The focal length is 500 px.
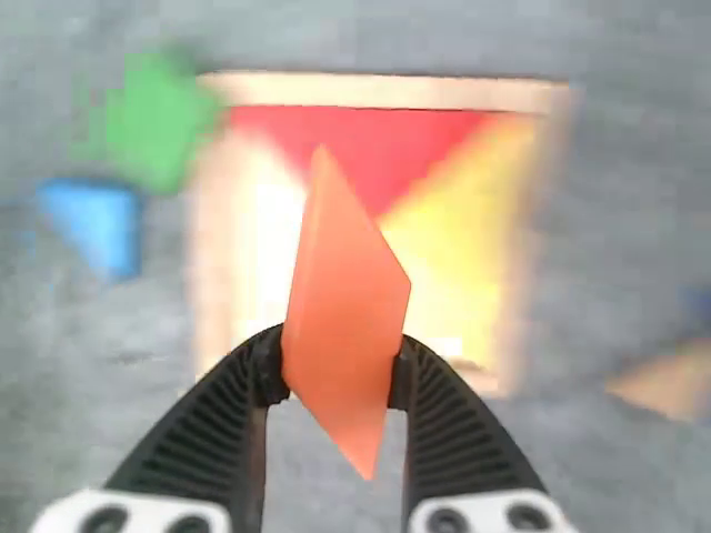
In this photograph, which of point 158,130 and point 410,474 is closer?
point 410,474

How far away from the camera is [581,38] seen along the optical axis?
0.575 feet

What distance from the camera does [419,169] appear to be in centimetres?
18.3

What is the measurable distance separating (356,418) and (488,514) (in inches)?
2.19

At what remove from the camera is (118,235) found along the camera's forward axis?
186 millimetres

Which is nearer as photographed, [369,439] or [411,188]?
[369,439]

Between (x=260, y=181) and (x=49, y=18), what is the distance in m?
0.090

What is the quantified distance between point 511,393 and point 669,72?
0.136 m

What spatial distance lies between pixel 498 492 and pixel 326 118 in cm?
13.6

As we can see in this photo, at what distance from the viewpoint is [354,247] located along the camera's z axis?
107 mm

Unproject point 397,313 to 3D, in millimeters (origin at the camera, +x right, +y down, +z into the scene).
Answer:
(7, 11, 119)

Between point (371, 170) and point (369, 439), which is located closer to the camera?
point (369, 439)

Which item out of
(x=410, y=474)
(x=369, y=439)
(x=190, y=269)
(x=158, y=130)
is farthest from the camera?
(x=190, y=269)

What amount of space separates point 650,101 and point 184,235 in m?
0.180

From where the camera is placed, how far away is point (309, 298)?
0.348ft

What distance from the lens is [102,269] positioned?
0.653 ft

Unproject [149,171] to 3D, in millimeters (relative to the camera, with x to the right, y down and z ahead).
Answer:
(-77, -34, 178)

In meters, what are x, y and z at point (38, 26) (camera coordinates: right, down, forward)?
(-0.115, -0.084, 0.174)

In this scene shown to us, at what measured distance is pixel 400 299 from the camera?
118mm

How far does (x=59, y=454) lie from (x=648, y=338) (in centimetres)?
25.6

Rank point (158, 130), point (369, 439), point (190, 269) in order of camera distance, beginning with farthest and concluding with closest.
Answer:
point (190, 269)
point (158, 130)
point (369, 439)

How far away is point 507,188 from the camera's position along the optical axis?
184 mm

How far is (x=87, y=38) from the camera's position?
0.575 feet
